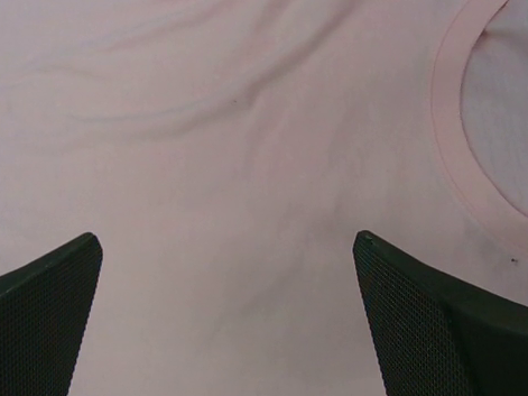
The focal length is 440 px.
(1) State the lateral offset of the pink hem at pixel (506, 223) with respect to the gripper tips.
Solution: 148 millimetres right.
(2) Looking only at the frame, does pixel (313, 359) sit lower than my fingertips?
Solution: Yep.
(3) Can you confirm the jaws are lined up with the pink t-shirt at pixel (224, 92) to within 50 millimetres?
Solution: Nope.
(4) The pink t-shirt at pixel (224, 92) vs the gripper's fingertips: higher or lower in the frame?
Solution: Higher.
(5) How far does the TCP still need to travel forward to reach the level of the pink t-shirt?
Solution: 167 millimetres.
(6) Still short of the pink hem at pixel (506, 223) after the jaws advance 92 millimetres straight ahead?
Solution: Nope.
